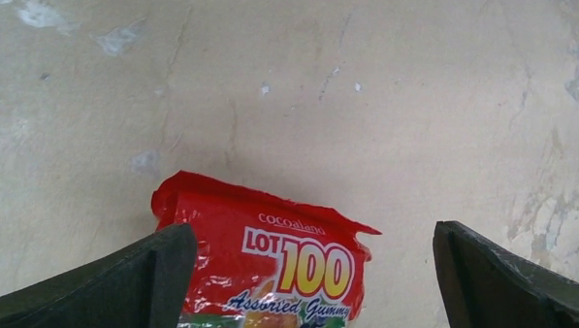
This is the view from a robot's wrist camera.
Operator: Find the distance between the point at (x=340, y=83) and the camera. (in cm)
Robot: 29.5 centimeters
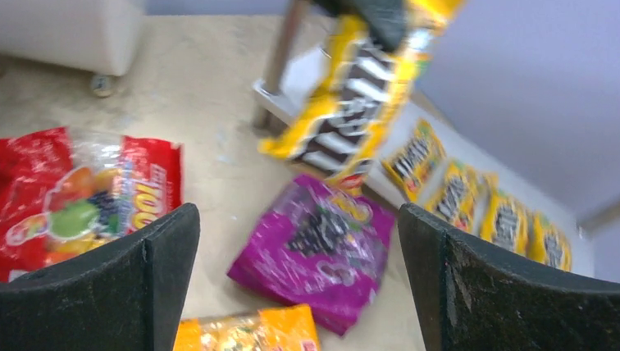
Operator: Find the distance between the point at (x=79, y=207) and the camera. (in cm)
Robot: 29.2 centimeters
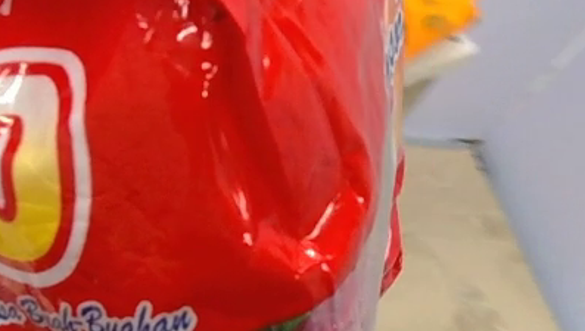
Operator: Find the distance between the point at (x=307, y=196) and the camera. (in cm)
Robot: 6.0 centimeters
